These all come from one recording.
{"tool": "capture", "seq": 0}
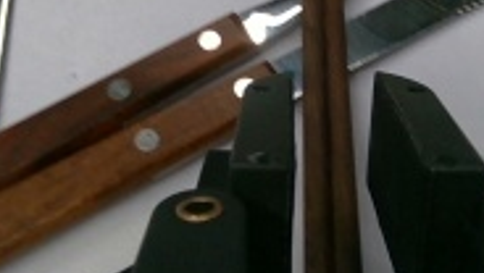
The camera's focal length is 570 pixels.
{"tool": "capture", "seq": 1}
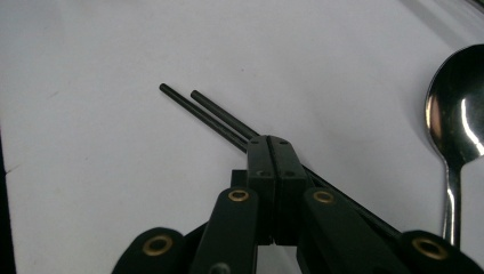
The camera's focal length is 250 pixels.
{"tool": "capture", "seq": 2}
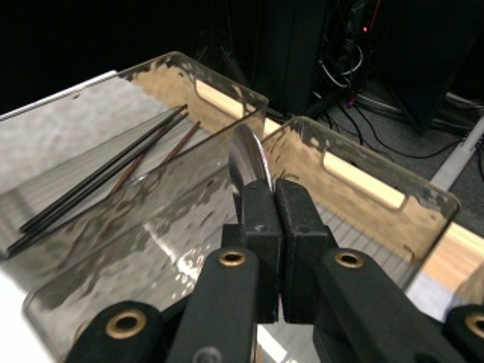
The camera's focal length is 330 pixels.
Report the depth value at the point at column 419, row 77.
52.2 inches
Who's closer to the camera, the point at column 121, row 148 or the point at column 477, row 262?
The point at column 477, row 262
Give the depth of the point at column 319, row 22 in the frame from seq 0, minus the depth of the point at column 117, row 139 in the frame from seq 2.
-9.3 inches
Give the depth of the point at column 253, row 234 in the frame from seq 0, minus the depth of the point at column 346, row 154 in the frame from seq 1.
-1.4 inches
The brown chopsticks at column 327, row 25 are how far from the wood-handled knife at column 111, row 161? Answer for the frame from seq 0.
2.6 inches
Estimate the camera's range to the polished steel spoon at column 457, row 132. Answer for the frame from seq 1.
4.1 inches
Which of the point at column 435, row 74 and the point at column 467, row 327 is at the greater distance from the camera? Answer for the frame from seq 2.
The point at column 435, row 74
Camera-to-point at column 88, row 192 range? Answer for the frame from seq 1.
4.5 inches
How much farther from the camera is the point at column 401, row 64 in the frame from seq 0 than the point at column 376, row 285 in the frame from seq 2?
3.7 inches
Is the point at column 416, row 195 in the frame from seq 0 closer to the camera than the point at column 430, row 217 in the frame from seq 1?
Yep
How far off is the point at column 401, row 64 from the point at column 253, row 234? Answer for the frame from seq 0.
3.7 inches
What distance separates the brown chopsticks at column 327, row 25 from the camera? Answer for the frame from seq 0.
6.0 inches
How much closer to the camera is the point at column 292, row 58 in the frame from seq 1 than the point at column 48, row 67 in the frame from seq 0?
1.1 inches
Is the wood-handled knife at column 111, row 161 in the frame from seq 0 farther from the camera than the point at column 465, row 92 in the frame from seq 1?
Yep
